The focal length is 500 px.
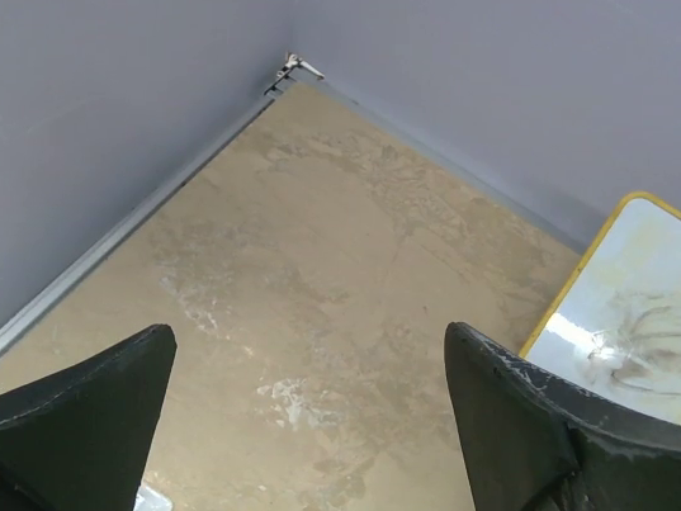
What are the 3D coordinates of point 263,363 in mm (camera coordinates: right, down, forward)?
(-70, 98, 449)

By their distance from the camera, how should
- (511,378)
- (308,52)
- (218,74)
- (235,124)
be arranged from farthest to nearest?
(308,52) → (235,124) → (218,74) → (511,378)

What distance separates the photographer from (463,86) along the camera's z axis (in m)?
0.560

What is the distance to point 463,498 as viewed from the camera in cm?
43.3

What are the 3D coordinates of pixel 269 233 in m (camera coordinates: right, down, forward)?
(-0.074, -0.022, 0.516)

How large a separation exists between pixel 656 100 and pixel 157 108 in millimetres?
469

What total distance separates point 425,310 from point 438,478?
0.162 metres

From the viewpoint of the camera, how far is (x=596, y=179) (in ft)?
1.818

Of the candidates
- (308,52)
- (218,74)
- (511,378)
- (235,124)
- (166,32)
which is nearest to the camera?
(511,378)

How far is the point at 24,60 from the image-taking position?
302 mm

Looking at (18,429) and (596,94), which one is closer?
(18,429)

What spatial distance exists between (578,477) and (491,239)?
1.761 ft

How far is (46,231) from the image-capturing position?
0.411m

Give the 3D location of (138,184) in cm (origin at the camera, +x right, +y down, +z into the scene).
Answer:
(-20.4, -7.2, 49.5)

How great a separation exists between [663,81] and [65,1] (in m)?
0.490

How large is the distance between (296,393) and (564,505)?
0.385 m

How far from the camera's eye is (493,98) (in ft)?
1.805

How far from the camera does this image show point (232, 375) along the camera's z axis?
43.7 cm

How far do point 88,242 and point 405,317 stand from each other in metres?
0.321

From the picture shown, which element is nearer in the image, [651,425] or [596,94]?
[651,425]

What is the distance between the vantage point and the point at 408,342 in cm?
49.3

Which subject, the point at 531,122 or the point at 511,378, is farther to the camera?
the point at 531,122

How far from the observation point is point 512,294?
1.812 feet
